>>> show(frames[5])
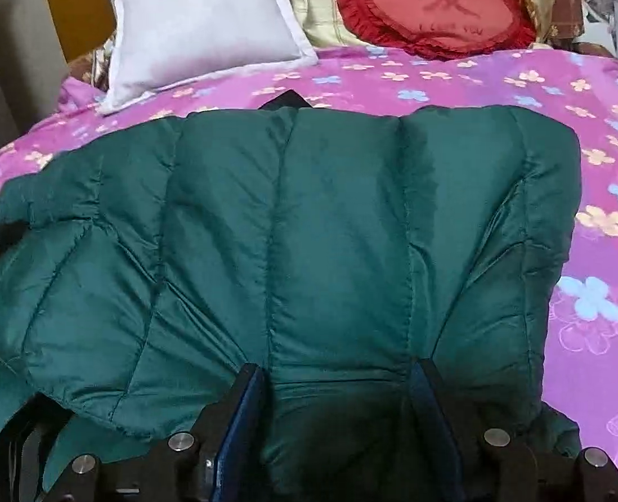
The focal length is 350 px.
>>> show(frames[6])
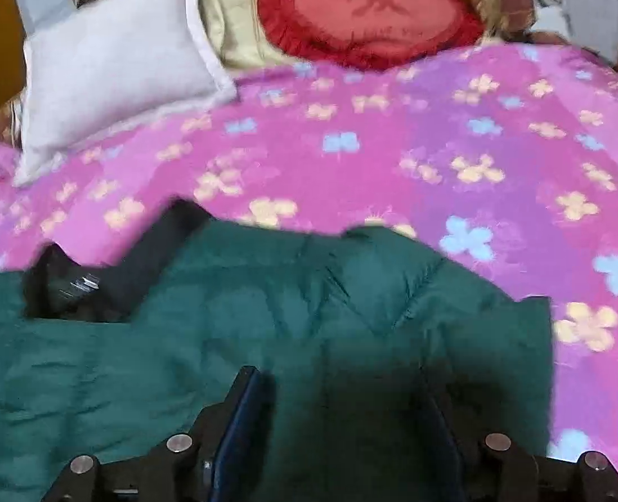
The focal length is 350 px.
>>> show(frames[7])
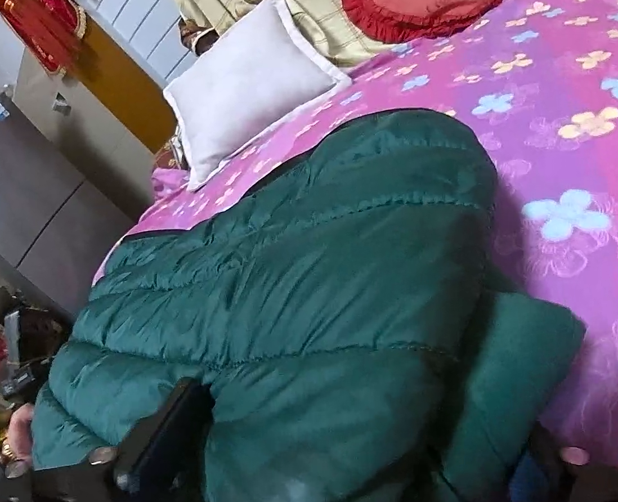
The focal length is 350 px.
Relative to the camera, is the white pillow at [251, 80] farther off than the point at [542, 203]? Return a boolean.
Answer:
true
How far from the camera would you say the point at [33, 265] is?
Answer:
1098 millimeters
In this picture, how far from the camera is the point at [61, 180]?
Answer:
1261 millimeters
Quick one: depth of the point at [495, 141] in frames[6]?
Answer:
295 millimeters
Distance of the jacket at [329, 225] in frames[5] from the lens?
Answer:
122 millimeters
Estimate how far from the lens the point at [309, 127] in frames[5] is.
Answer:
139 millimeters
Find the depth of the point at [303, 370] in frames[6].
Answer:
130 millimeters
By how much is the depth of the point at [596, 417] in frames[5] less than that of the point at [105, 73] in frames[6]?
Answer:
355 millimeters
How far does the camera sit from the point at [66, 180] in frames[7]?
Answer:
1280 millimeters
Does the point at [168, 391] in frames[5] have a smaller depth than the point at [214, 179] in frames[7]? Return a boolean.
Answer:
true
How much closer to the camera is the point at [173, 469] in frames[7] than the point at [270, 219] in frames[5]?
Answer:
47 millimeters
